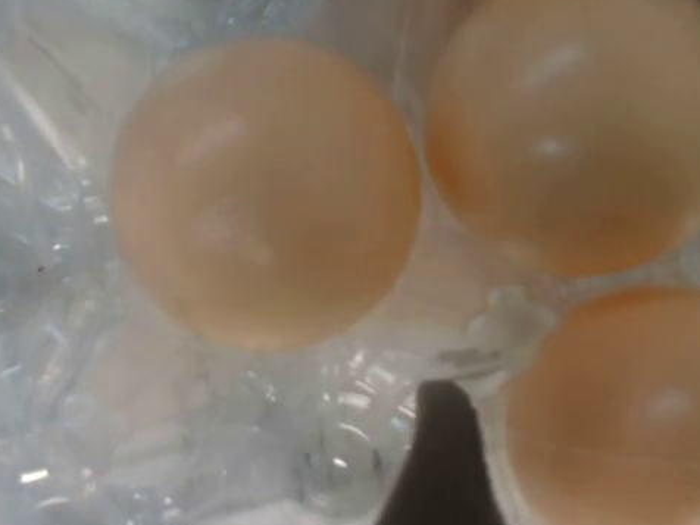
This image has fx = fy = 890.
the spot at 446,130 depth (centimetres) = 12.2
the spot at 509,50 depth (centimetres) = 11.6
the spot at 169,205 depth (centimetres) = 11.1
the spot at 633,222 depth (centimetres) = 11.7
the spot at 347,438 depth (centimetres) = 16.2
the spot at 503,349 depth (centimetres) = 15.6
